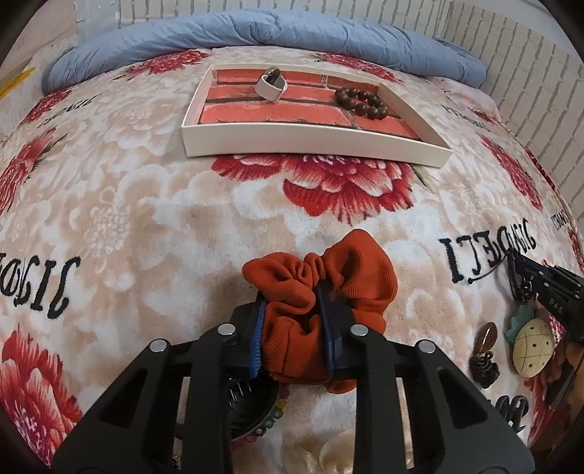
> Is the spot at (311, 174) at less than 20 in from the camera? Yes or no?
Yes
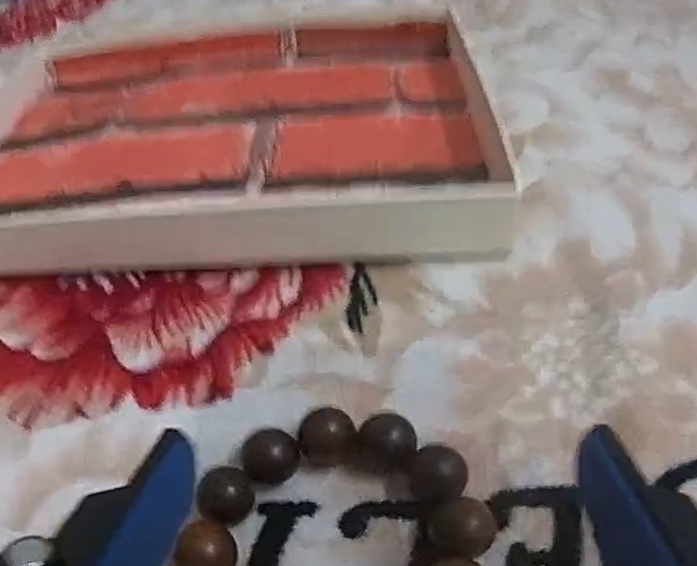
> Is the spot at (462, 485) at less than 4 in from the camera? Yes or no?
No
